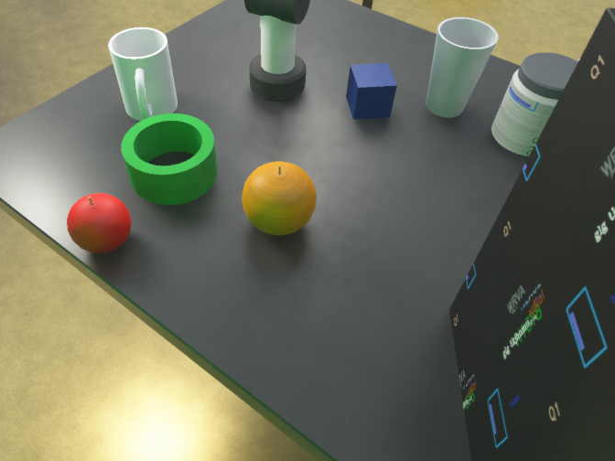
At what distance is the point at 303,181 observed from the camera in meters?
0.518

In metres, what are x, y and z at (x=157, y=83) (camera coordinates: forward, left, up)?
(0.629, 0.185, 0.181)

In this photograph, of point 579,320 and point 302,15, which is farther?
point 302,15

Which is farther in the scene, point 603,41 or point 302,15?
point 302,15

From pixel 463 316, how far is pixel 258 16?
2.002ft

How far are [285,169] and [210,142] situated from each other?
0.360ft

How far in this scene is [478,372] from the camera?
41.9 cm

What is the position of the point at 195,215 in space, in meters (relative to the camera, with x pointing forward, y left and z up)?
(0.568, 0.125, 0.017)

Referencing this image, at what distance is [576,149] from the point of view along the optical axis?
0.294 metres

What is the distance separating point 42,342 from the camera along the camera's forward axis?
129.0 cm

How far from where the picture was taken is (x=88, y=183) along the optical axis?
1.935ft

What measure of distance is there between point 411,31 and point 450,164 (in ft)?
1.006

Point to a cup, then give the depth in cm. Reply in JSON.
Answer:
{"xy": [458, 63], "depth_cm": 62.9}

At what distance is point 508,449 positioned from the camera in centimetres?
35.3

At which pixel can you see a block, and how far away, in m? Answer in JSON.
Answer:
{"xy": [371, 91], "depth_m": 0.656}

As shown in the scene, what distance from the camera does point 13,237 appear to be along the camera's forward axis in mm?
1493

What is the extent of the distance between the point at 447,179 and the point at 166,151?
0.343 m

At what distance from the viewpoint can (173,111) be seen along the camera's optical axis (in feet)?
2.222

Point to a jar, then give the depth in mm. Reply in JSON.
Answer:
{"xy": [531, 101], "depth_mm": 598}
